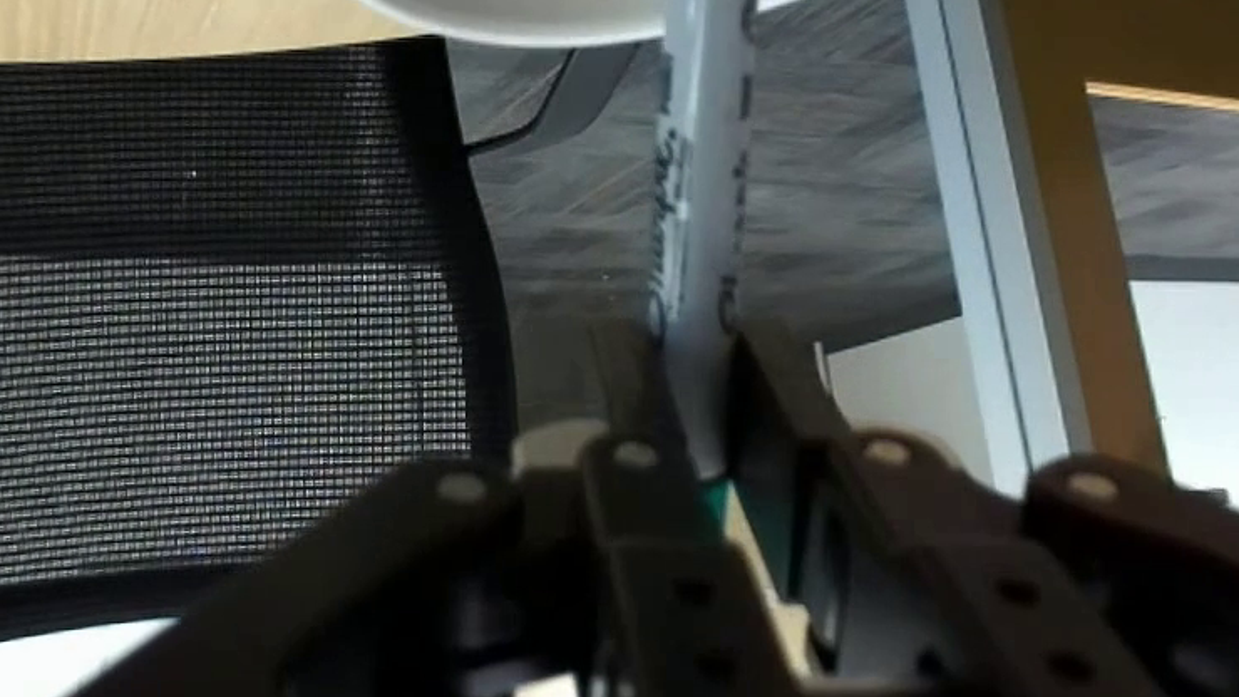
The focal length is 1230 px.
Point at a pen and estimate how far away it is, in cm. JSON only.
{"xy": [712, 64], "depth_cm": 15.4}
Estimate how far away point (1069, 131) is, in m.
1.971
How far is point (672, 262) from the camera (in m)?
0.160
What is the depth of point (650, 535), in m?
0.109
